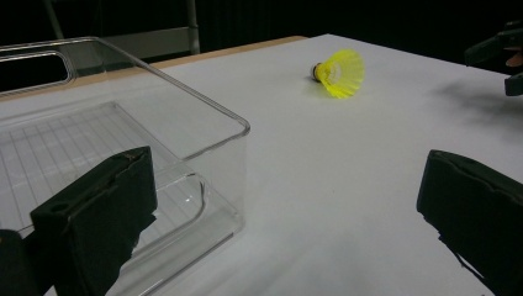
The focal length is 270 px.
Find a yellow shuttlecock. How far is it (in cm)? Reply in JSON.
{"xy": [341, 72], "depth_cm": 37.9}
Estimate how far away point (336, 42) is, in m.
0.608
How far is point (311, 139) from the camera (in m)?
0.277
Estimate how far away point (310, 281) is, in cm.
15.6
